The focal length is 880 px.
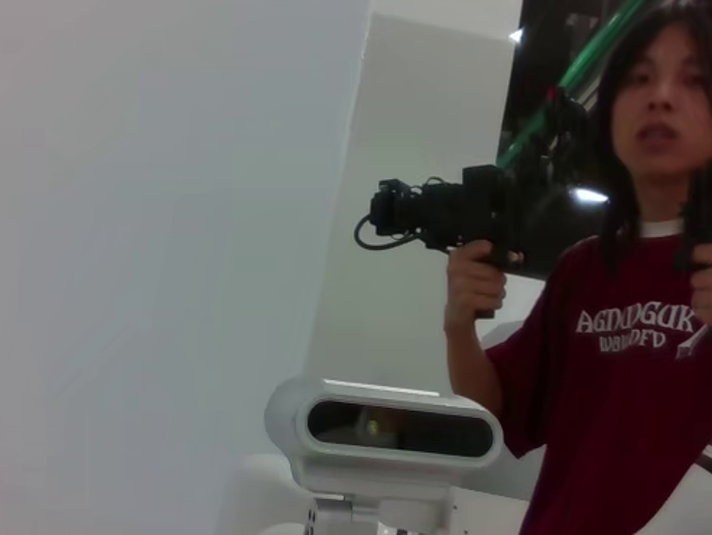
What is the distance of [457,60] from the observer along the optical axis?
192.1 cm

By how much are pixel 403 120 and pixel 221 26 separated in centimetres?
102.7

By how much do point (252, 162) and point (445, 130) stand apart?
1.084 m

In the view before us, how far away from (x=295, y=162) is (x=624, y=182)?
45.5 cm

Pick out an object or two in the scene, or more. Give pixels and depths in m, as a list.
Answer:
- person [640, 307]: 1.027 m

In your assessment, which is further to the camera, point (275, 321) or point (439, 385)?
point (439, 385)

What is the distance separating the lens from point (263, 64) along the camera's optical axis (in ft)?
2.889

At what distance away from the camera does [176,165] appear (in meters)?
0.846

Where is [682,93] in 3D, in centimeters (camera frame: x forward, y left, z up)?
(103.8, -37.0, 19.8)

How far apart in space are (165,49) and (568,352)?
0.599 m

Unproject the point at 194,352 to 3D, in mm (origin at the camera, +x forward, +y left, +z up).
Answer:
(820, 152, -80)

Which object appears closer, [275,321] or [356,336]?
[275,321]

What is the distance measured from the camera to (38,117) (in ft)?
2.720

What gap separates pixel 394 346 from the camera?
179.5cm

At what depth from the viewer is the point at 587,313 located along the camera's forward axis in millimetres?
1087

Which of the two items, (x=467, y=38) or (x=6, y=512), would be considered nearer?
(x=6, y=512)

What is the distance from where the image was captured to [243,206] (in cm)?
85.3

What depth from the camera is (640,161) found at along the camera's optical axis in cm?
106.6
